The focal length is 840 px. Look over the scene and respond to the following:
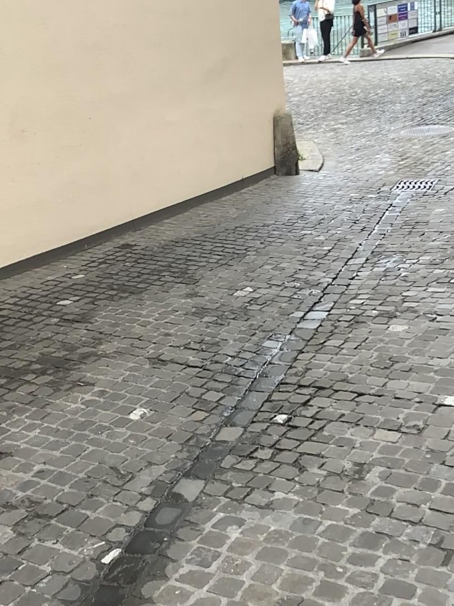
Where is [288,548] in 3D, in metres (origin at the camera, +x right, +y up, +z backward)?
(0.20, -0.79, -2.69)

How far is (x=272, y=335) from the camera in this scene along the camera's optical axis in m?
4.61

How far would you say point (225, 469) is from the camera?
3249 mm

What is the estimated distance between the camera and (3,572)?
2679 millimetres

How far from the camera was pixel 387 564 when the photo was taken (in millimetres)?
2551

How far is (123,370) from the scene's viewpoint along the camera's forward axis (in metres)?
4.30

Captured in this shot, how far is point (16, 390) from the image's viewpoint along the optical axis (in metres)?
4.15

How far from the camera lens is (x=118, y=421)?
12.2ft

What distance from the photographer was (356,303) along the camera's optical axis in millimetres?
4937

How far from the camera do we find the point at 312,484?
3.07 metres

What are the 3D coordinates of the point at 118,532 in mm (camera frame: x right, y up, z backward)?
(-373, -793, -2865)
